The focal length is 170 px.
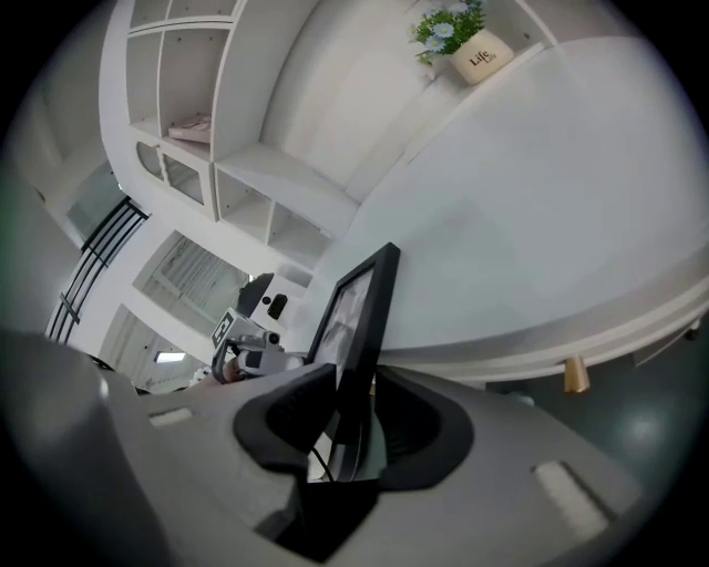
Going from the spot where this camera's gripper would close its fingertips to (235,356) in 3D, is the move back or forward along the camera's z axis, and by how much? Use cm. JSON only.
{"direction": "forward", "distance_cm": 7.6}

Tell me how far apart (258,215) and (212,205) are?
0.695ft

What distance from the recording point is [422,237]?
150 mm

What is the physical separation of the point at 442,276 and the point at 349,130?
619 mm

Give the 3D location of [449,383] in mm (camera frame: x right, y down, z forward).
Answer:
(45, 49, 68)

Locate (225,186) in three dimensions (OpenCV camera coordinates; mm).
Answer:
(-494, -363, 489)

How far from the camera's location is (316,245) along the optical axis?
804mm

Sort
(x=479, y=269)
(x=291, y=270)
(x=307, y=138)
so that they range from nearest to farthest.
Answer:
(x=479, y=269) < (x=307, y=138) < (x=291, y=270)

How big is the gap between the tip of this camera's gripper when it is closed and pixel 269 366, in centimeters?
10.3

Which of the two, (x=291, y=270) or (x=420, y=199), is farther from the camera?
(x=291, y=270)

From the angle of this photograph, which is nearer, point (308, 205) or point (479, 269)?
point (479, 269)

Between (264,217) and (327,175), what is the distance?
0.350 m

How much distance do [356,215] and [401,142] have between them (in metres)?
0.290

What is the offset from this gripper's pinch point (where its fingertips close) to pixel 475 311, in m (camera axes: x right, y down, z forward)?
(0.068, -0.038, -0.032)

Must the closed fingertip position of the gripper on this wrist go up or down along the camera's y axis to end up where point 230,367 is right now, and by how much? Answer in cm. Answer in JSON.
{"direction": "down", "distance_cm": 5.8}

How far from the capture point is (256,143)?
49.4 centimetres

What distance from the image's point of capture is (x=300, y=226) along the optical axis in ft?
2.585

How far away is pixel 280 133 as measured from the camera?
48.5 centimetres

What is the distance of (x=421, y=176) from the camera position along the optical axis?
0.736 feet

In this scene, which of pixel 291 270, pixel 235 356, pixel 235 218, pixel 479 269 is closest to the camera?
pixel 479 269

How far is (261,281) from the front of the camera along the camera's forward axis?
39.37 inches

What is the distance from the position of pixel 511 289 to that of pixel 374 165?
61.6 cm

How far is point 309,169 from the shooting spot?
1.904 feet

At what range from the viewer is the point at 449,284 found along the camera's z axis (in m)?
0.099

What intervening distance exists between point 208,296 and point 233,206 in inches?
150.88

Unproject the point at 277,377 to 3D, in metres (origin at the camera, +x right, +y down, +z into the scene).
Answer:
(-0.042, 0.051, 0.078)

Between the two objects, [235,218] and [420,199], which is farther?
[235,218]
